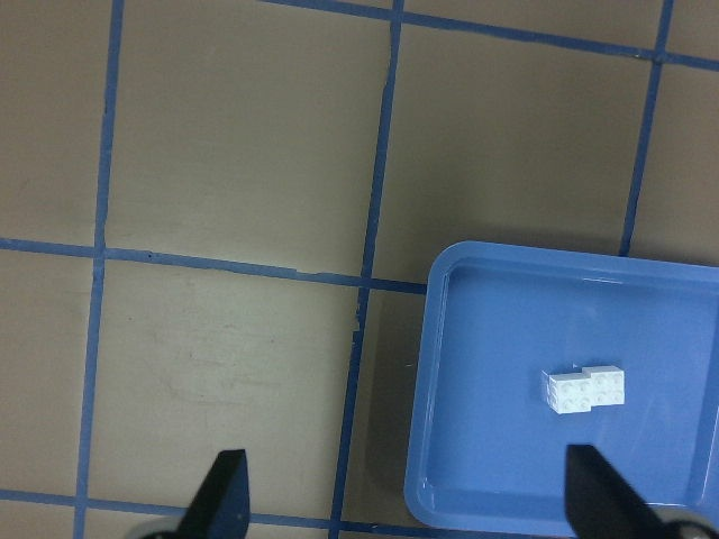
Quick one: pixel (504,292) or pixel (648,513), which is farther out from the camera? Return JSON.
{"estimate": "pixel (504,292)"}

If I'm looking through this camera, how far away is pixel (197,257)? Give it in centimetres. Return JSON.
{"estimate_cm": 47.5}

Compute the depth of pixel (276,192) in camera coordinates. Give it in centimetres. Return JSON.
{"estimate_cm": 47.3}

